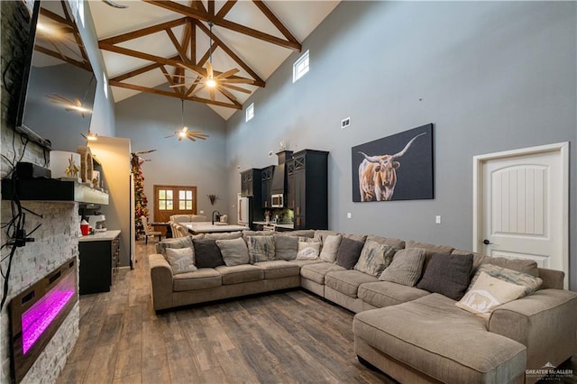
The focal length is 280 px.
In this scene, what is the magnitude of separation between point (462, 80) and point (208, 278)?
4244mm

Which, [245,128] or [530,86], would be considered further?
[245,128]

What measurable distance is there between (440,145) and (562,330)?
249 centimetres

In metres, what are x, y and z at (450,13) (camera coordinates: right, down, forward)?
(2.20, -2.44, 3.78)

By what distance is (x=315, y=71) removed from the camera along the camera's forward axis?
22.1 feet

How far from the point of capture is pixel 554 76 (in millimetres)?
2830

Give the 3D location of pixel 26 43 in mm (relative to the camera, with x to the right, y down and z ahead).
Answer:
(-1672, -947, 1773)

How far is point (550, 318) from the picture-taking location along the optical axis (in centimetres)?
202

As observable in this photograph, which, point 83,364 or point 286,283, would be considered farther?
point 286,283

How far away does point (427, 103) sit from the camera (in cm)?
411

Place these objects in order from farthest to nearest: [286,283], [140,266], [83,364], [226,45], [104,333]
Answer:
[226,45] > [140,266] > [286,283] > [104,333] > [83,364]

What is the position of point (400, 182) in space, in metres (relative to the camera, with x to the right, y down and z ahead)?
(1.80, -0.15, 4.46)

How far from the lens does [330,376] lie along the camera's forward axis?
7.18ft

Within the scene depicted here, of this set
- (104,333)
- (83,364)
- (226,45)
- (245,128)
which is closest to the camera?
(83,364)

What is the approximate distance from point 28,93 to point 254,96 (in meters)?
9.15

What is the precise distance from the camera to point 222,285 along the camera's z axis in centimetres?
381

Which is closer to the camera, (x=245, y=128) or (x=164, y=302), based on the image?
(x=164, y=302)

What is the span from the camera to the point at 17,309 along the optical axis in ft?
5.31

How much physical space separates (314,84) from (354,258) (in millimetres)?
4541

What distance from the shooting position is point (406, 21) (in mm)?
4453

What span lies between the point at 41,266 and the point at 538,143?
4.66 m

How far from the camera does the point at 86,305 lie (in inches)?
150

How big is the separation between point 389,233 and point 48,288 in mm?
4386
